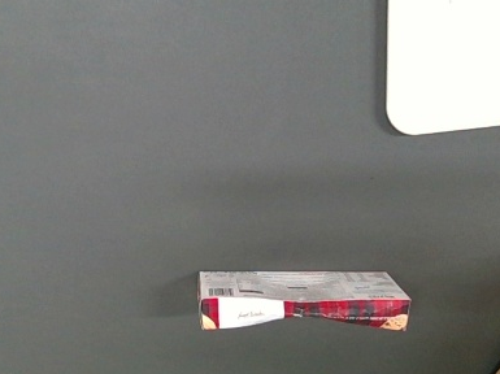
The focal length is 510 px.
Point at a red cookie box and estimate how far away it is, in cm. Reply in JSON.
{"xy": [304, 303], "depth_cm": 56.5}
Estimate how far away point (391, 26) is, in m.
0.536
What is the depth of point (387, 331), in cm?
67.0
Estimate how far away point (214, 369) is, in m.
0.696
